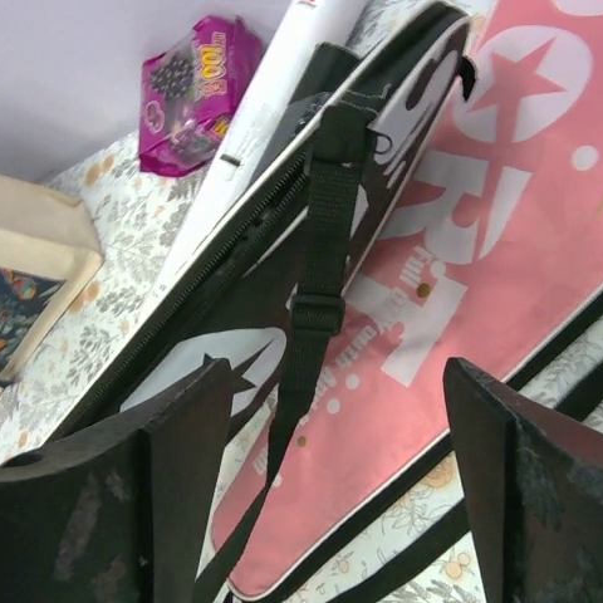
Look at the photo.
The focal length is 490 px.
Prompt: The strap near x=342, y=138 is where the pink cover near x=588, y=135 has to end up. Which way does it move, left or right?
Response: left

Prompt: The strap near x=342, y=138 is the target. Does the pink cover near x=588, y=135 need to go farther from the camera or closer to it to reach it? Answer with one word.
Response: closer

